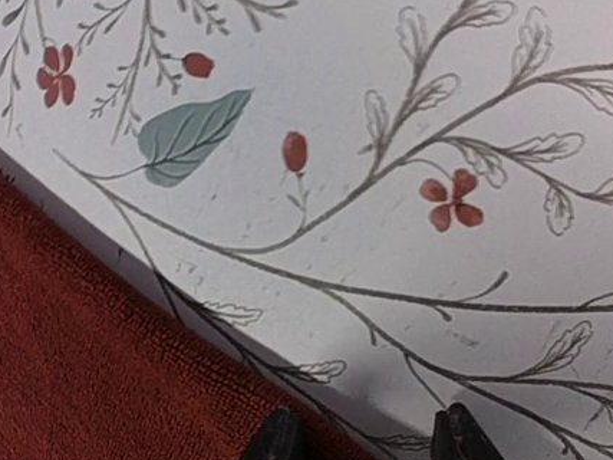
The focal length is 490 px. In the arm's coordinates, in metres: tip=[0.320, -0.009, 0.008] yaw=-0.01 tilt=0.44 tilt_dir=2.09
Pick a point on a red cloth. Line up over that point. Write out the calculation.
Red cloth: pixel (73, 403)
Spot straight below the gripper: (373, 416)
Gap right in the picture: about -0.087 m
Gap up in the picture: about -0.012 m (measured in the arm's xy plane; from this camera angle, the point appears above the landing spot)
Picture right, in the arm's axes = (cos(yaw), sin(yaw)) = (cos(-0.01), sin(-0.01)) = (1.000, -0.010)
Picture up, in the arm's axes = (-sin(yaw), cos(yaw)) = (0.010, 1.000)
Move = gap right * picture right + gap up * picture up = -0.087 * (1.000, -0.010) + (-0.012) * (0.010, 1.000) = (-0.087, -0.011) m
New position = tip + move = (0.320, -0.009) + (-0.087, -0.011) = (0.233, -0.020) m
Length of the move = sqrt((-0.087)^2 + (-0.011)^2) = 0.088 m
Lined up already (within 0.02 m)? 0.088 >= 0.02, so no
